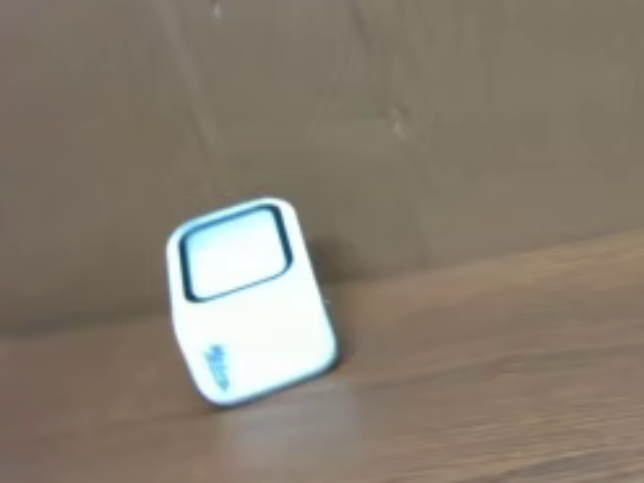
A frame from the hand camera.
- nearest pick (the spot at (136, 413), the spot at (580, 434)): The spot at (580, 434).
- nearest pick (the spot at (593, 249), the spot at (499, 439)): The spot at (499, 439).
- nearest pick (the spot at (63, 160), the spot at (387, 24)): The spot at (387, 24).
